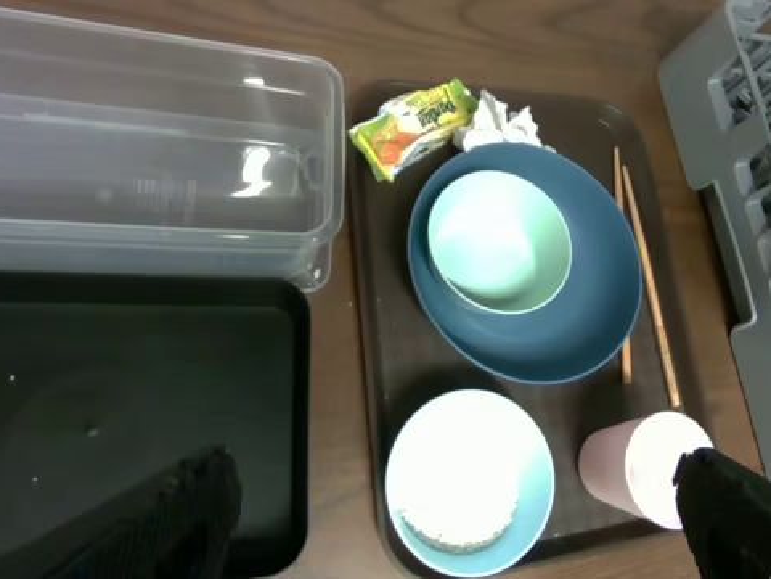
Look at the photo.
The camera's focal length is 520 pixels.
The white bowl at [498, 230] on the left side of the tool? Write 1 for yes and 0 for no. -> 0
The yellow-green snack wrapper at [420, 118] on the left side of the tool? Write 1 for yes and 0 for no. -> 1
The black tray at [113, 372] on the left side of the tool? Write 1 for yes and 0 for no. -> 1
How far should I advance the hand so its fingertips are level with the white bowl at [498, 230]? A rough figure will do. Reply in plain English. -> Looking down the gripper's axis, the fingertips are behind the white bowl at [498, 230] by 0.36 metres.
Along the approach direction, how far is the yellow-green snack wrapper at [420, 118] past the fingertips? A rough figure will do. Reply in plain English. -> For the fingertips to be even with the yellow-green snack wrapper at [420, 118], the arm must advance 0.40 metres.
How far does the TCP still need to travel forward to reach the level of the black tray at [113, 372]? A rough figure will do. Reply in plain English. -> Along the tool axis, the black tray at [113, 372] sits beyond the tool tip by 0.21 metres.
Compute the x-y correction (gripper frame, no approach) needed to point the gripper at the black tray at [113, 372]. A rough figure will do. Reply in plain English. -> The sideways and vertical offset from the gripper's axis to the black tray at [113, 372] is 0.23 metres left and 0.13 metres down.
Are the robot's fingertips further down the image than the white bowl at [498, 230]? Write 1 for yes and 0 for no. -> 1.
